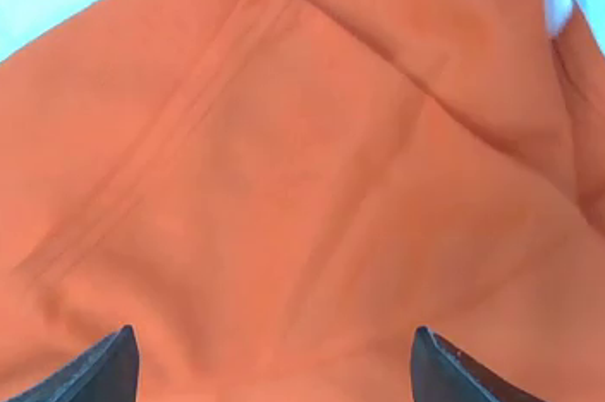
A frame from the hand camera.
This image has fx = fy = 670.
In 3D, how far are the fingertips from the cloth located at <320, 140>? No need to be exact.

I estimate 0.11 m.

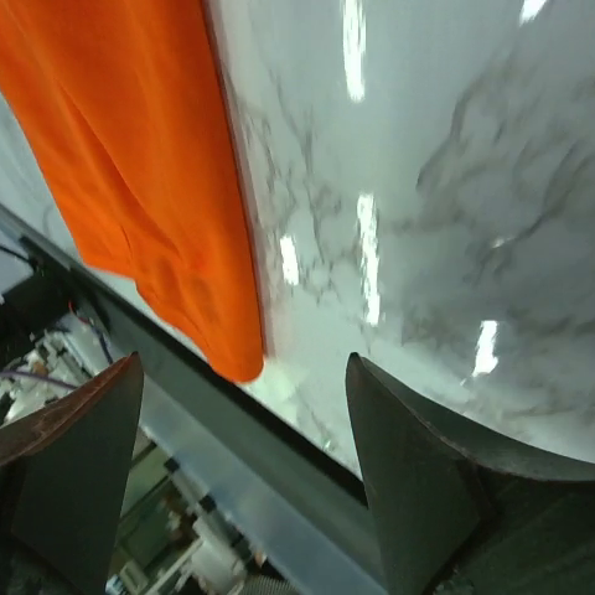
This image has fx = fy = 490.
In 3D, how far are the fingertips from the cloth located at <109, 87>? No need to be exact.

I estimate 0.10 m.

